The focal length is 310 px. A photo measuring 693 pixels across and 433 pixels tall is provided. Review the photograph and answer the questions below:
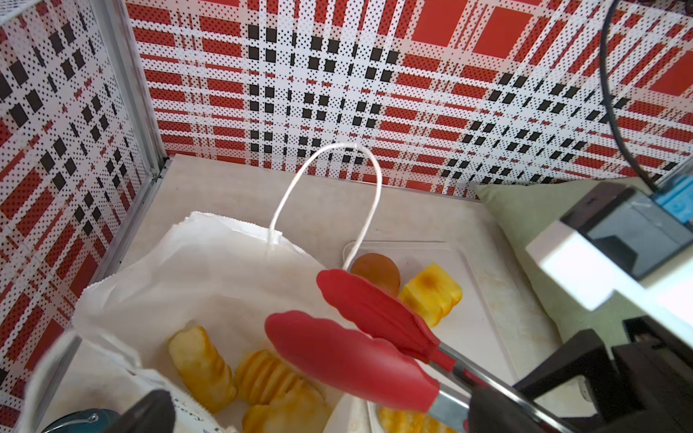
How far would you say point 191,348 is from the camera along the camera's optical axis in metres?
0.349

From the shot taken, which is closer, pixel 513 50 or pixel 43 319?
pixel 43 319

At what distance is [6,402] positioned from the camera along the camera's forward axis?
350 millimetres

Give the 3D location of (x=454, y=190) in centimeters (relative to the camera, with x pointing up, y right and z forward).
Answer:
(6.3, 28.1, 85.0)

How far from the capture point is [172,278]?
295 mm

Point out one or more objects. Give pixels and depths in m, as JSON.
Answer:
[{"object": "brown bun", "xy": [377, 269], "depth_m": 0.556}]

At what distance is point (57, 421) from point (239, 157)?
1.795ft

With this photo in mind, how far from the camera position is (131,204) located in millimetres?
620

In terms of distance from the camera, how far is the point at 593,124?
2.334 feet

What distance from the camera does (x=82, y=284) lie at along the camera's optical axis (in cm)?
48.1

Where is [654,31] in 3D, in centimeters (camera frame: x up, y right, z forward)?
(28.7, 50.8, 57.5)

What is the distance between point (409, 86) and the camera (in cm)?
62.8

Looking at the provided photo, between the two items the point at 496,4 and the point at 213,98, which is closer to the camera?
the point at 496,4

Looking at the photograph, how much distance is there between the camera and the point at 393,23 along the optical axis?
54.3 cm

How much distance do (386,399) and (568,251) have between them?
4.10 inches

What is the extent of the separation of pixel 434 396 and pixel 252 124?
62.8 centimetres

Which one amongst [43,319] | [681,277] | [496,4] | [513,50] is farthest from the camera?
[513,50]

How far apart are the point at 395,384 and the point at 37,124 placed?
1.678 ft
